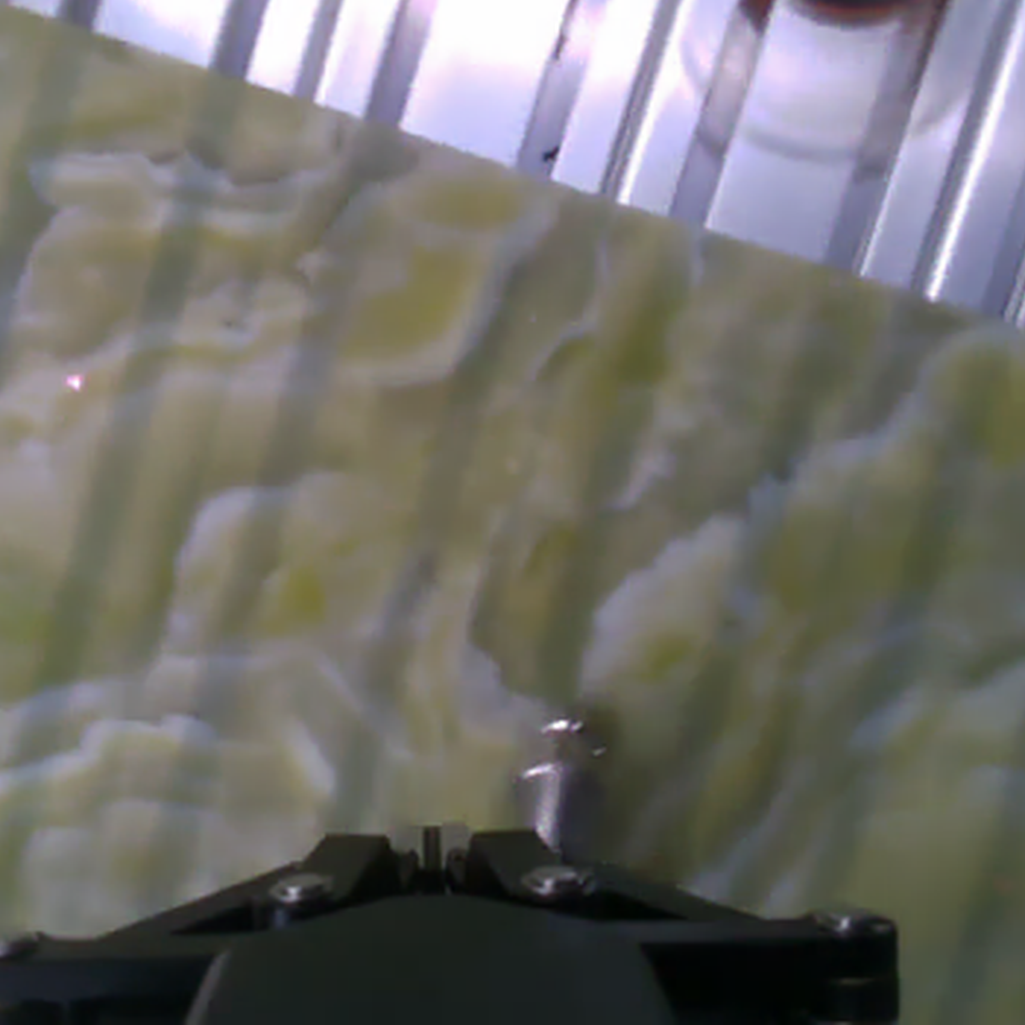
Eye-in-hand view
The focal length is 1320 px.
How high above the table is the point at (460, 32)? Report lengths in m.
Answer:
0.000 m
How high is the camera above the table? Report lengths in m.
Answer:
0.323 m
